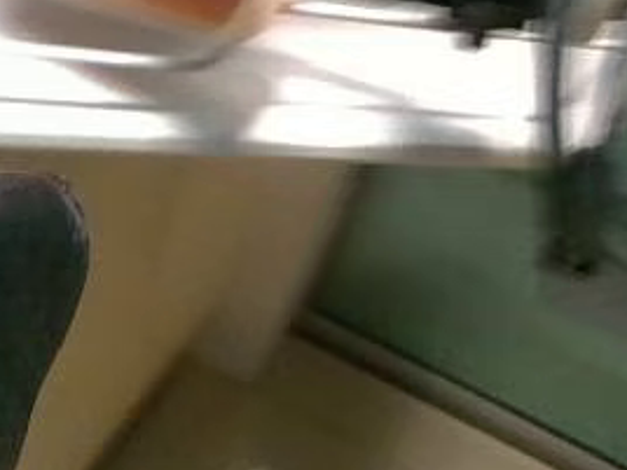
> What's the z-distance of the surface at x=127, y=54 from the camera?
about 13.3 inches
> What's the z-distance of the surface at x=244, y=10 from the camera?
about 10.9 inches
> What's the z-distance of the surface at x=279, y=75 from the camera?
about 14.3 inches
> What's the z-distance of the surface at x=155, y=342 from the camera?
about 30.6 inches
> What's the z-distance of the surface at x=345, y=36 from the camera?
about 15.3 inches
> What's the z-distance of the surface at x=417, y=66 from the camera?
about 15.5 inches
